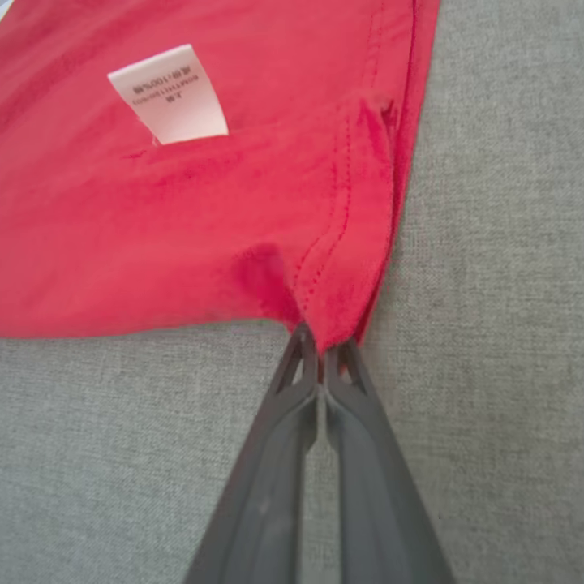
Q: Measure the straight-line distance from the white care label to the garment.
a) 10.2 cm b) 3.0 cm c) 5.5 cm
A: c
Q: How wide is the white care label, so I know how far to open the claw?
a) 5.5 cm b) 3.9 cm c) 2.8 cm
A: c
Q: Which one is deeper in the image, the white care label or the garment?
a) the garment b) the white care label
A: a
